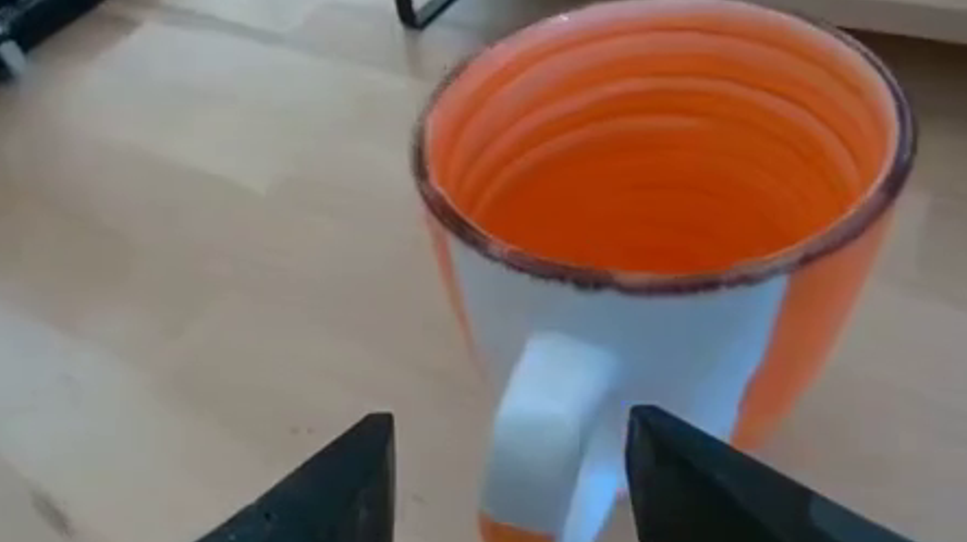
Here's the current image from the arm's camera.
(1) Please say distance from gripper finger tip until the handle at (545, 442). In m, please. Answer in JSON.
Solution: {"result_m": 0.006}
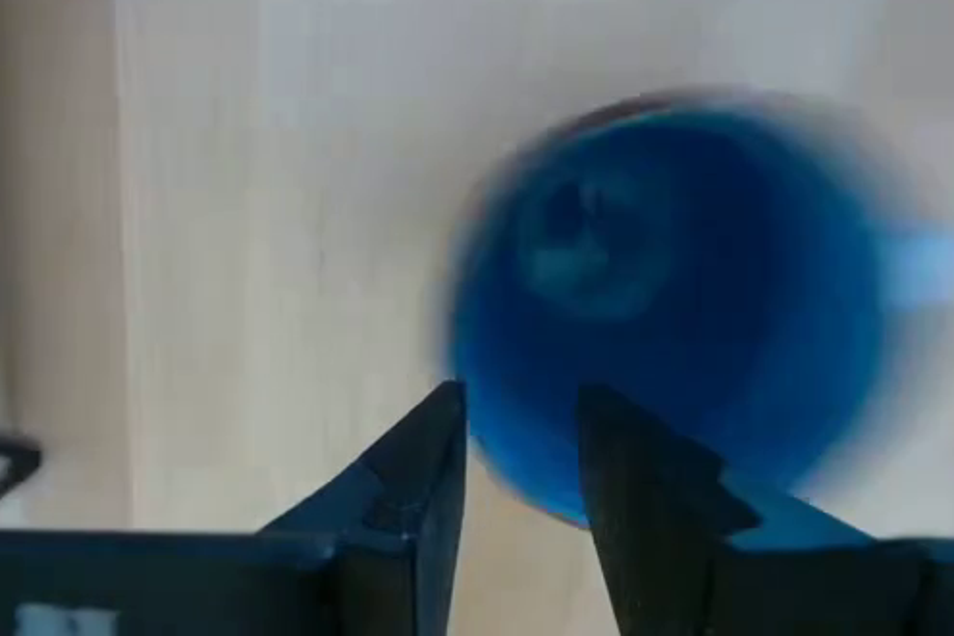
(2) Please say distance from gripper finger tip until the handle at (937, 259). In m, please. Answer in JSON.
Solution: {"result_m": 0.172}
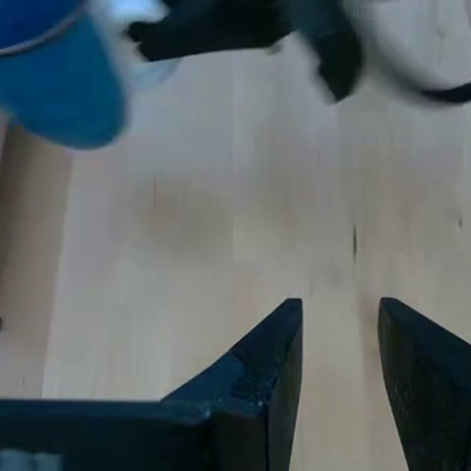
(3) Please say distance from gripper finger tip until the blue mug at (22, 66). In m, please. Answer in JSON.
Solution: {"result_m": 0.187}
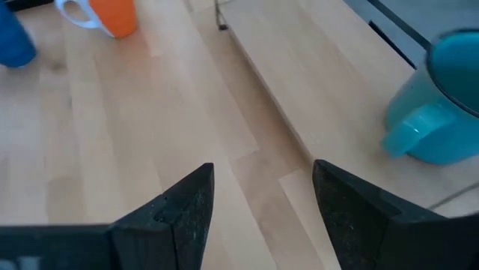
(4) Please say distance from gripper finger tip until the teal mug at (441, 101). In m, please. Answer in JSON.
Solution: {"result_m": 0.197}
